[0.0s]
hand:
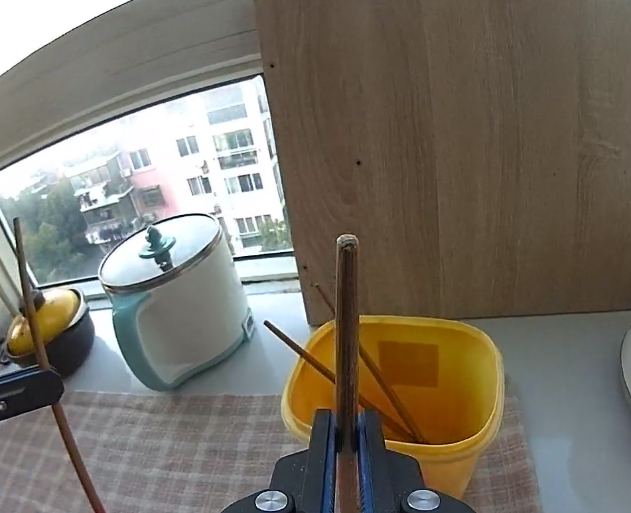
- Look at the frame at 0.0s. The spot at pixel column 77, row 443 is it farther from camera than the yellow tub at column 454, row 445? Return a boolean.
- true
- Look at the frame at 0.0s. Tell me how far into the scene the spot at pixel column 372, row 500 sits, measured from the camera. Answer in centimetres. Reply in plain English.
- The camera is separated from the spot at pixel column 372, row 500 by 7.4 cm.
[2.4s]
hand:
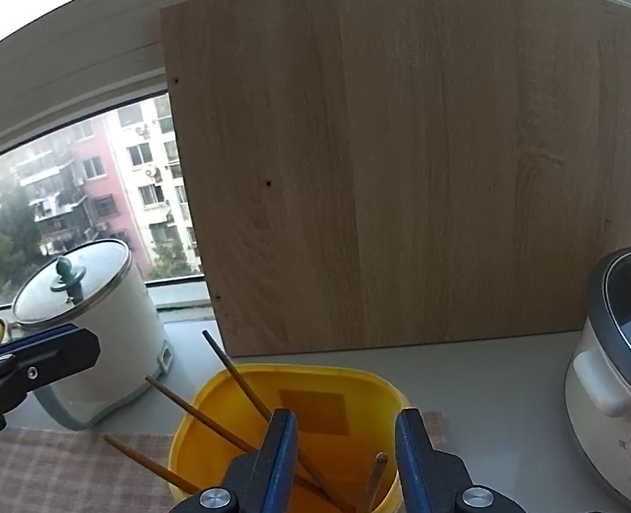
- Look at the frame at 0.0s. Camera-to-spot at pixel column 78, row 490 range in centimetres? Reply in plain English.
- The spot at pixel column 78, row 490 is at a depth of 35.9 cm.
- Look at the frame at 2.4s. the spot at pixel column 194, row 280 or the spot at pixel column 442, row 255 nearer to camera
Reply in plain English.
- Checking the spot at pixel column 194, row 280 against the spot at pixel column 442, row 255, the one with less depth is the spot at pixel column 442, row 255.
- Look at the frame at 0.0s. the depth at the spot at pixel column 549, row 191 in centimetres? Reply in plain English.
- The camera is separated from the spot at pixel column 549, row 191 by 40.9 cm.
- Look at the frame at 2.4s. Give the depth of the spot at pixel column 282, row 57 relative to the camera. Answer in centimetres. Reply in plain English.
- The camera sees the spot at pixel column 282, row 57 at a depth of 35.6 cm.
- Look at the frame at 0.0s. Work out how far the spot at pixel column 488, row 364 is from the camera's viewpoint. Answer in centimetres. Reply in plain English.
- From the lens, the spot at pixel column 488, row 364 is about 26.3 cm away.
